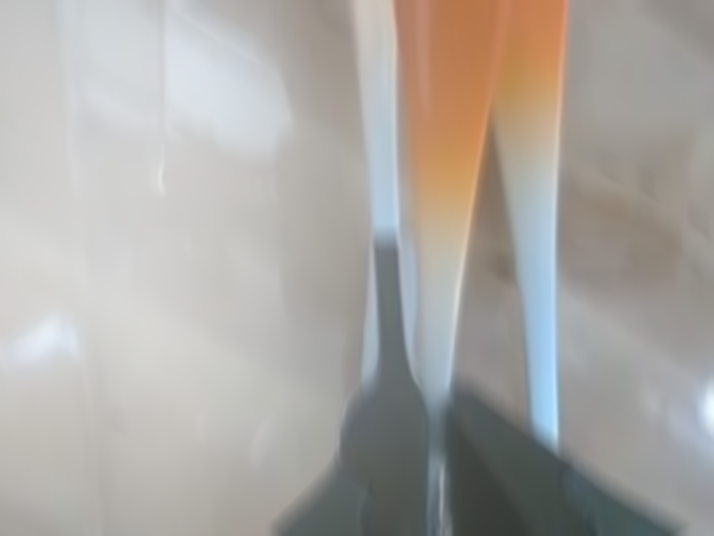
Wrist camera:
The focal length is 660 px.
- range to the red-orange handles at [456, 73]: 100 mm
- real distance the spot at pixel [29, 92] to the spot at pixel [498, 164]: 80 mm
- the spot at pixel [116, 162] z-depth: 116 mm
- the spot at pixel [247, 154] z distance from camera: 114 mm
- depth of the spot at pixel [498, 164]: 113 mm
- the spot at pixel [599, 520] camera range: 60 mm
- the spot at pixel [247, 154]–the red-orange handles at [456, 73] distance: 38 mm
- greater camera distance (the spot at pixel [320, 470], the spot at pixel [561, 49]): the spot at pixel [320, 470]
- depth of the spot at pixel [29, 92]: 112 mm
